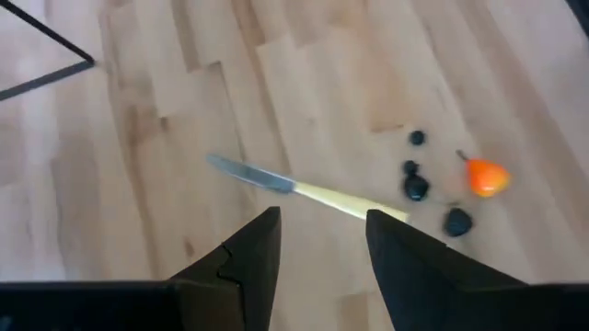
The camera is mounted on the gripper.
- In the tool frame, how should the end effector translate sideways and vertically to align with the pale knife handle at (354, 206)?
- Right by 4.4 centimeters; down by 7.5 centimeters
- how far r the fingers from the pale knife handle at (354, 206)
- Roughly 17.9 centimeters
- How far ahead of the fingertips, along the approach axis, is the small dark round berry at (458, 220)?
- Roughly 13.2 centimeters
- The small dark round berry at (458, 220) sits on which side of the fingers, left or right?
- Right
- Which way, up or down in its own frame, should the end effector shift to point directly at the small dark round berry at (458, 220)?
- Down
